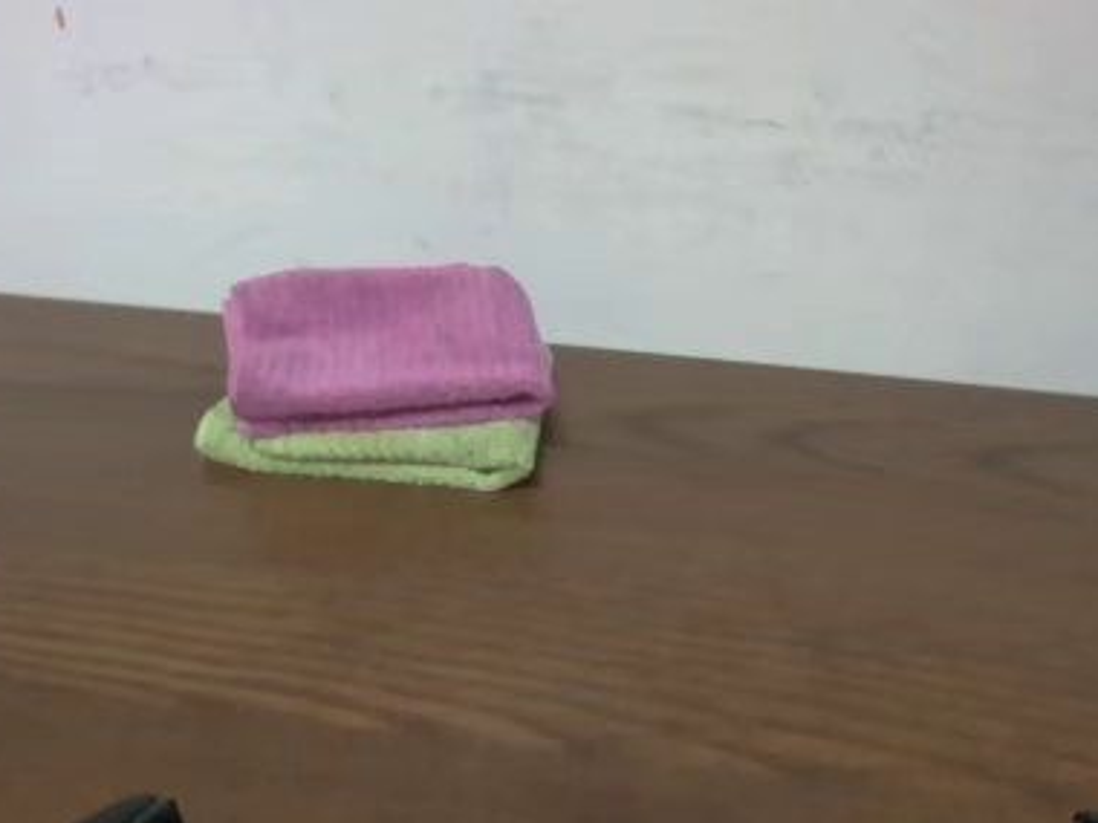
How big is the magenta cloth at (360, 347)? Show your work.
Real span ≈ 15.3 cm
Endpoints: (228, 355), (540, 338)
Span in the image = sqrt((540 - 228)^2 + (355 - 338)^2) = 312 px
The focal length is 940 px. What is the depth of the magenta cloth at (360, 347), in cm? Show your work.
Distance = focal length * real span / span in the image = 940 * 15.3 / 312 = 46.1 cm
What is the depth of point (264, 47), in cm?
57.9
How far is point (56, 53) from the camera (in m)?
0.59
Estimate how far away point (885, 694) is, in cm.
35.9
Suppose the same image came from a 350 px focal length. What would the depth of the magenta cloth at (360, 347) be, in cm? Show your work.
Distance = focal length * real span / span in the image = 350 * 15.3 / 312 = 17.2 cm
